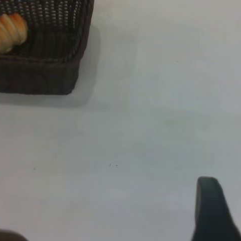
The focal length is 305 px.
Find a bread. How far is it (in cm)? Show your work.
Position in the image: (6, 32)
Edges: (6, 14), (6, 52)
Span in the image = 52 − 14 = 38 px
Real span ≈ 5.9 cm
Depth = focal length × real span ÷ span in the image = 305 × 5.9 ÷ 38 = 47.4 cm
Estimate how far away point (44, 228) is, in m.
0.40
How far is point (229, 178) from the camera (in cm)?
45.7
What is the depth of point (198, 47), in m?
0.59
